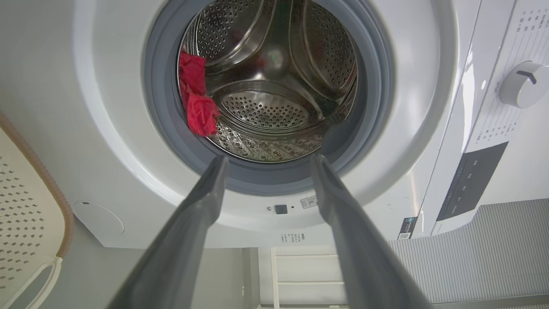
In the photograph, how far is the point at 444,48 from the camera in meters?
0.240

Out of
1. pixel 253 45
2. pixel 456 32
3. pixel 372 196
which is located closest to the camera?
pixel 456 32

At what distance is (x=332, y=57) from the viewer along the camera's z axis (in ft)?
1.954

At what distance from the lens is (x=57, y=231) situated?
0.326 meters

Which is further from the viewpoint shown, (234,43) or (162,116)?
(234,43)

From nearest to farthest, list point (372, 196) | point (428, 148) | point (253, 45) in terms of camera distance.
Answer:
point (428, 148), point (372, 196), point (253, 45)

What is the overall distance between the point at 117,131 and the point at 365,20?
0.389m

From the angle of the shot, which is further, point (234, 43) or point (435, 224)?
point (234, 43)

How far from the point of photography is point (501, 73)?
0.247 m

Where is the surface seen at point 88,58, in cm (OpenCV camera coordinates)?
(-24.7, -12.2, 27.6)

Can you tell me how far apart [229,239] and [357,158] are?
30.7 cm

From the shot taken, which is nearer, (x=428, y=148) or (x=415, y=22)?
(x=415, y=22)

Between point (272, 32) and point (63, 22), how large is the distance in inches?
17.87

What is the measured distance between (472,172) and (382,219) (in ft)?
0.531

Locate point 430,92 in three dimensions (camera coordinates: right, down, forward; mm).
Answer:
(209, -75, 275)

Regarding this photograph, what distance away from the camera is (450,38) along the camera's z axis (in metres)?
0.232

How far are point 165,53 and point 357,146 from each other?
301mm

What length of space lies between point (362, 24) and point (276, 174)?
0.274 m

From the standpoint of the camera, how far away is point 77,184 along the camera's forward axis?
389mm

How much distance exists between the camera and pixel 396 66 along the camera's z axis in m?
0.266

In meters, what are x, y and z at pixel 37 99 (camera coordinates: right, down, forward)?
(-0.350, -0.074, 0.298)

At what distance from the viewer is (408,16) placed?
23.7cm

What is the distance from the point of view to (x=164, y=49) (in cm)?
27.3
